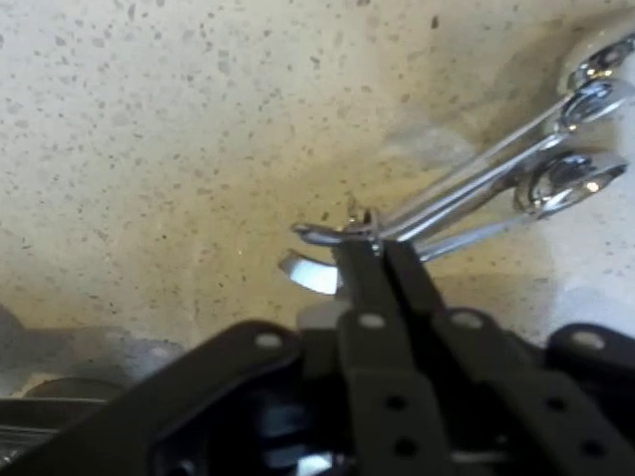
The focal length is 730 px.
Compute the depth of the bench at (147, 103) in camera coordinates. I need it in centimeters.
The bench at (147, 103) sits 24.8 centimeters from the camera.

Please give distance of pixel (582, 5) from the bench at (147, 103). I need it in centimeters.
Pixel (582, 5) and the bench at (147, 103) are 14.3 centimeters apart.

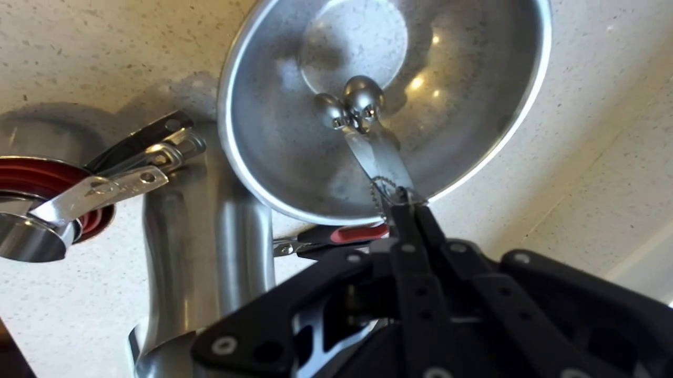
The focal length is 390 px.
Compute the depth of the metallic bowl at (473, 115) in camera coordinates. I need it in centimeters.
The metallic bowl at (473, 115) sits 28.7 centimeters from the camera.

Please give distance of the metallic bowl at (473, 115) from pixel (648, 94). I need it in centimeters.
The metallic bowl at (473, 115) and pixel (648, 94) are 26.4 centimeters apart.

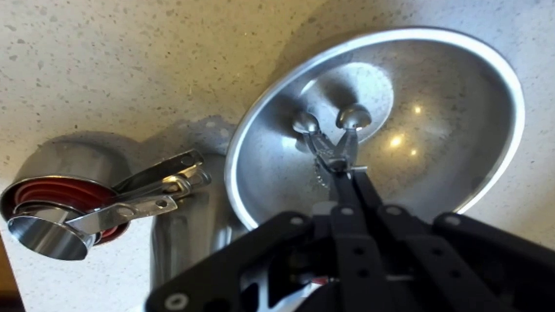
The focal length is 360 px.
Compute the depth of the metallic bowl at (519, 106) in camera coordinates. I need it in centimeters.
The metallic bowl at (519, 106) sits 22.2 centimeters from the camera.

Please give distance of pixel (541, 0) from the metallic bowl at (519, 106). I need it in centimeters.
Pixel (541, 0) and the metallic bowl at (519, 106) are 9.5 centimeters apart.

